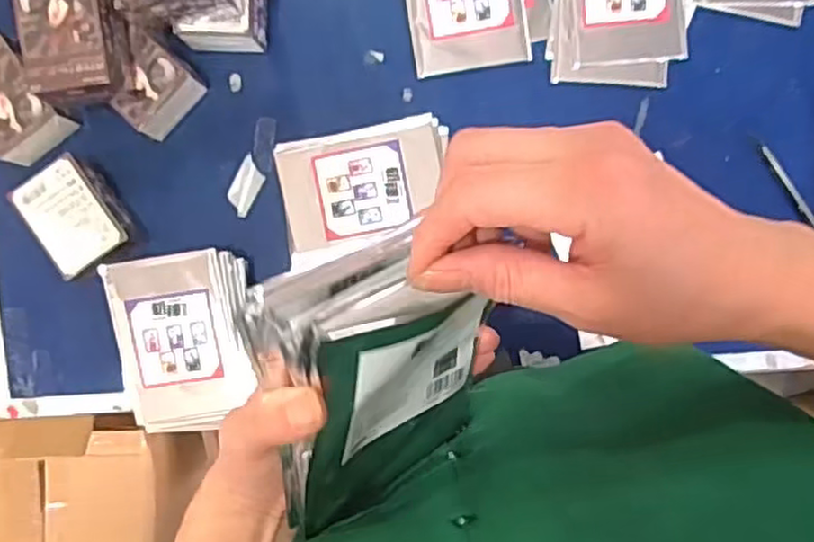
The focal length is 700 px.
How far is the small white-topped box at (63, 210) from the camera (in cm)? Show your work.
Edges: (42, 169), (104, 258)
Physical size ≈ 10.3 cm
Size in the image = √((104 − 42)² + (258 − 169)²) = 108 px
Distance = focal length × physical size ÷ size in the image = 700 × 10.3 ÷ 108 = 66.8 cm
